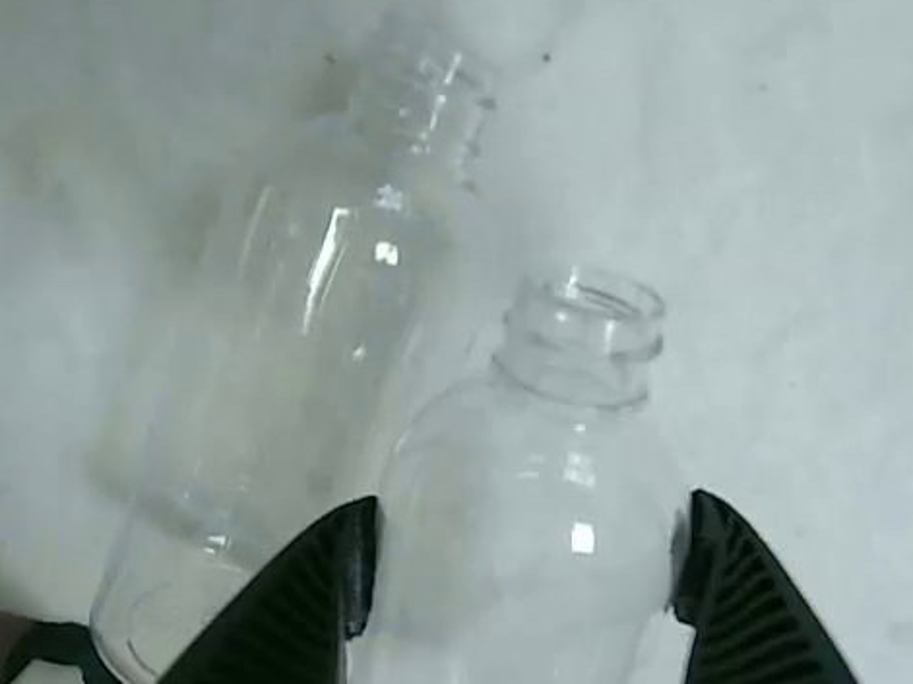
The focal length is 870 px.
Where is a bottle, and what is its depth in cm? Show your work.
Location: (311, 291)
Opposite edges: (184, 319), (379, 399)
Size in the image = sqrt((379 - 184)^2 + (399 - 319)^2) = 211 px
Real size ≈ 3.9 cm
Distance = focal length * real size / size in the image = 870 * 3.9 / 211 = 16.1 cm
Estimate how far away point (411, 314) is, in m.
0.17
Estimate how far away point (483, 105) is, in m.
0.15
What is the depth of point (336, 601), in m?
0.11
